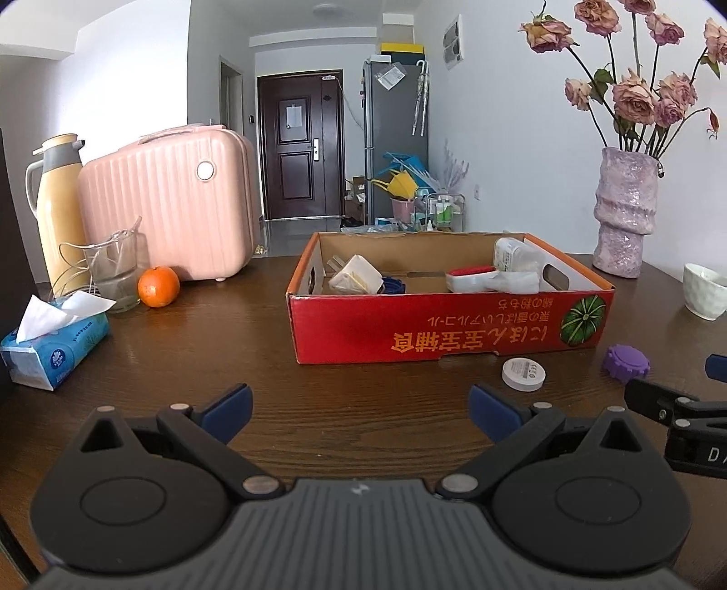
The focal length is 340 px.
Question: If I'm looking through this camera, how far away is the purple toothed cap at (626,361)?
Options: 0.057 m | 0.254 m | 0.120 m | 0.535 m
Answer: 0.254 m

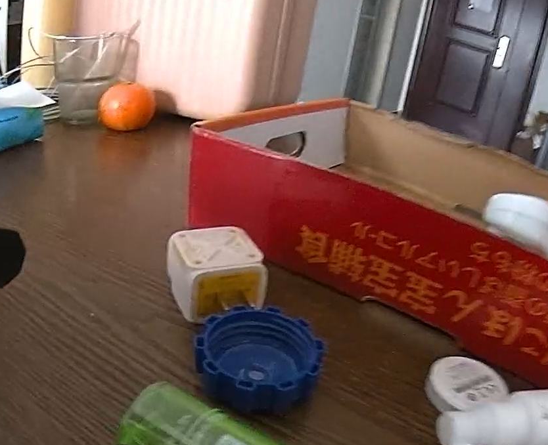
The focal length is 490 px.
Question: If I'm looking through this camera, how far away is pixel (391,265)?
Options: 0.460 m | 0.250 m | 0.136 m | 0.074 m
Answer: 0.250 m

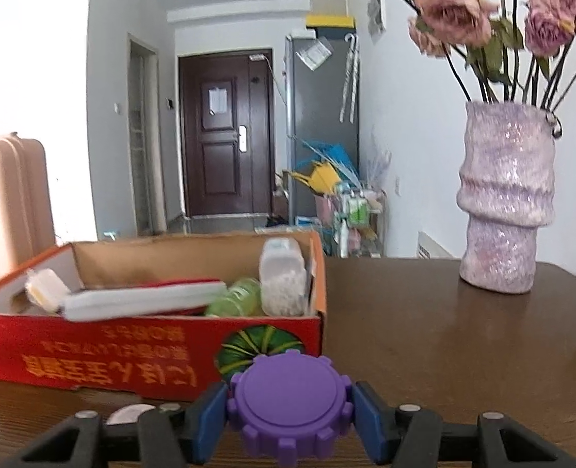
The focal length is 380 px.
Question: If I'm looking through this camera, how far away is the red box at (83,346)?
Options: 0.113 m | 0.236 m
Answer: 0.236 m

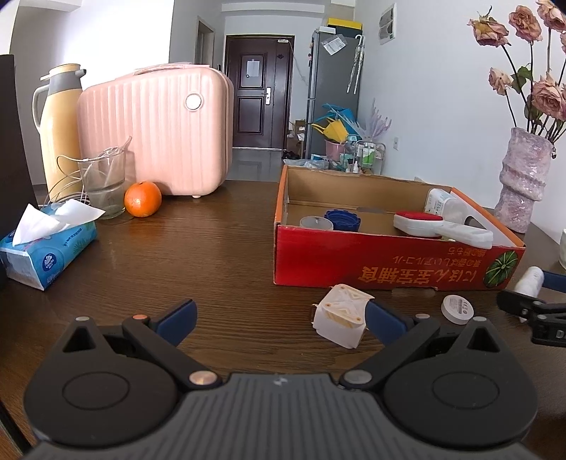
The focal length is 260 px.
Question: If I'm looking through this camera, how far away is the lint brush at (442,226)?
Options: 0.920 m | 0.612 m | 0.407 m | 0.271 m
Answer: 0.271 m

